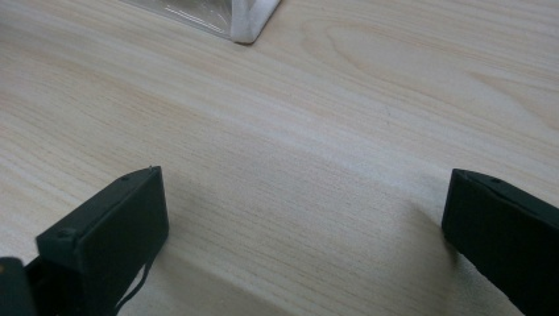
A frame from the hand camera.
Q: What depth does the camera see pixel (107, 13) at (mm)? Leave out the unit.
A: 147
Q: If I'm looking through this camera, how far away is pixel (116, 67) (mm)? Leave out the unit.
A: 130
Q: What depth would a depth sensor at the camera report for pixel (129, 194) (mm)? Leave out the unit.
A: 66
